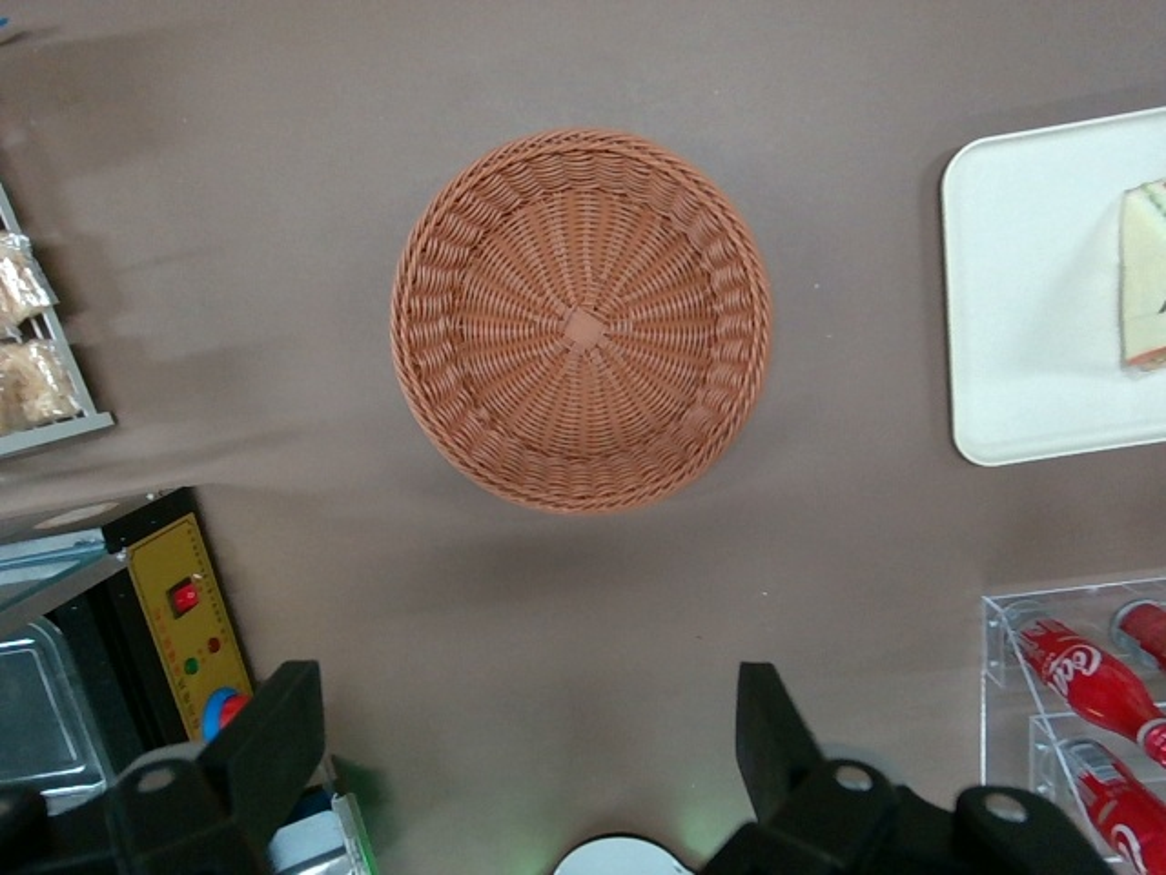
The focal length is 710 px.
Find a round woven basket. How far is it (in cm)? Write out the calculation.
Pixel: (580, 296)
Endpoints: (581, 130), (581, 511)
Span in the image = 511 − 130 = 381 px
Physical span ≈ 28.8 cm
Distance from the camera = focal length × physical span ÷ span in the image = 710 × 28.8 ÷ 381 = 53.7 cm
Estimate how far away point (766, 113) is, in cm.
55.2
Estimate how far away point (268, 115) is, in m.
0.566
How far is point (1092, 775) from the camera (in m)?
0.550
